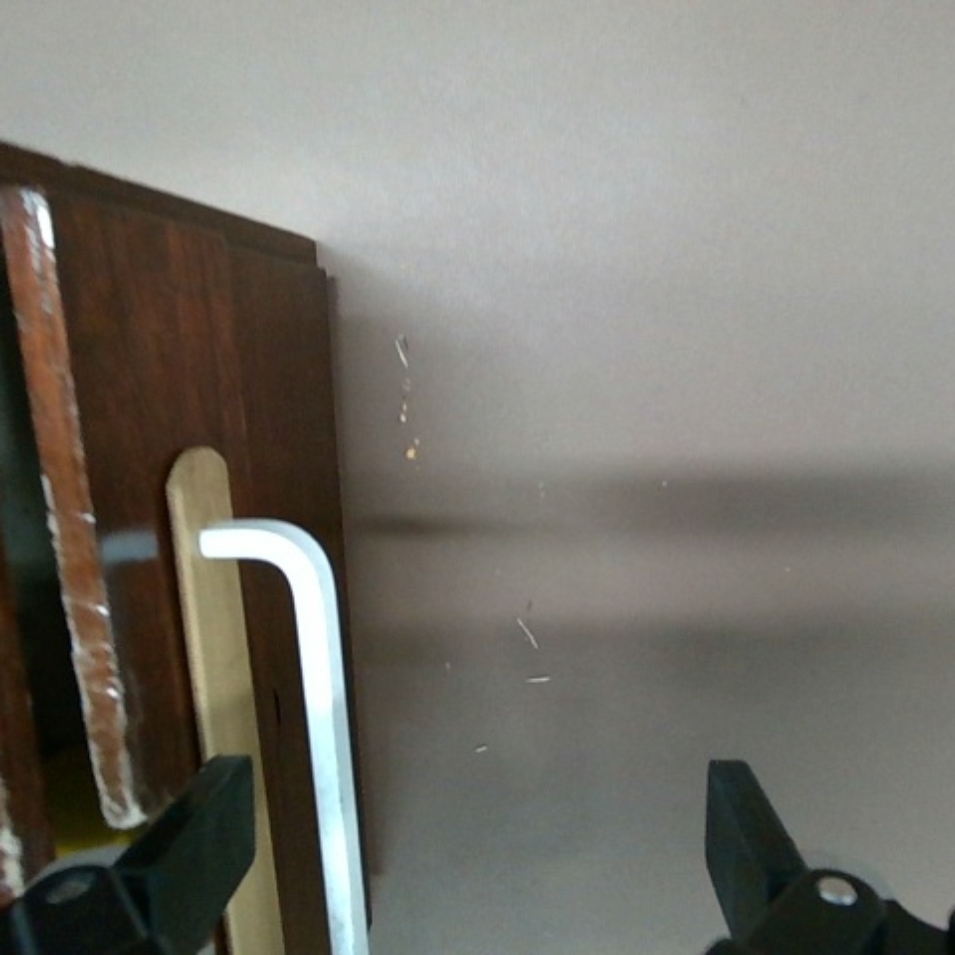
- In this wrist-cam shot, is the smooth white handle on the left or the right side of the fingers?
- Left.
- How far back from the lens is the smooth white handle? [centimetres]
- 19.7 cm.
